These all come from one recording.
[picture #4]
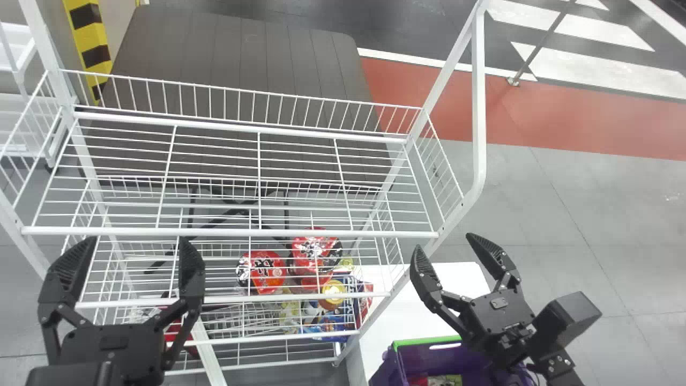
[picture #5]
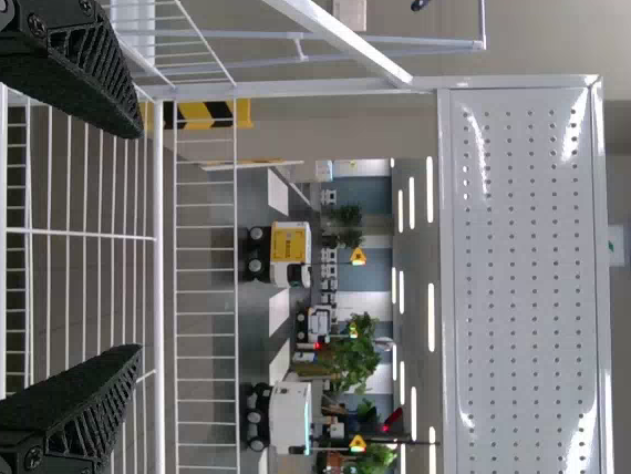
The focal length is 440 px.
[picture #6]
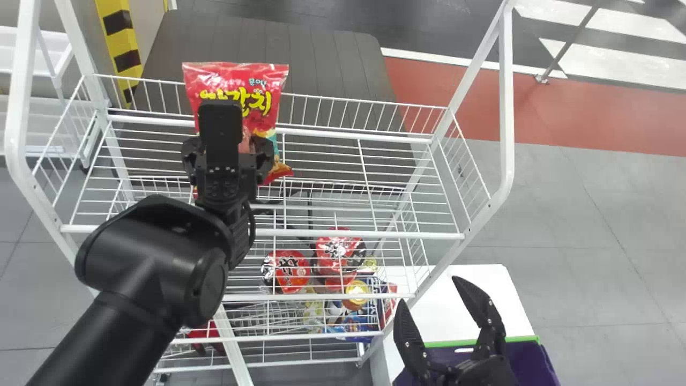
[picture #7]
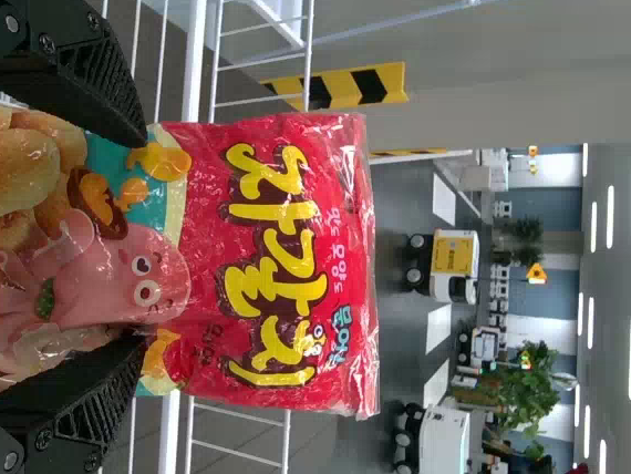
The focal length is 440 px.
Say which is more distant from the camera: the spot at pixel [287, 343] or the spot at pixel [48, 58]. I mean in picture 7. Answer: The spot at pixel [287, 343].
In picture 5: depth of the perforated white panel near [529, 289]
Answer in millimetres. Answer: 504mm.
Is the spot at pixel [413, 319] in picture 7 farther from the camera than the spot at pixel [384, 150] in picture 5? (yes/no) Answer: Yes.
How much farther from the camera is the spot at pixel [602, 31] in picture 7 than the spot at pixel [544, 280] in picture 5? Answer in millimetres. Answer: 587mm.
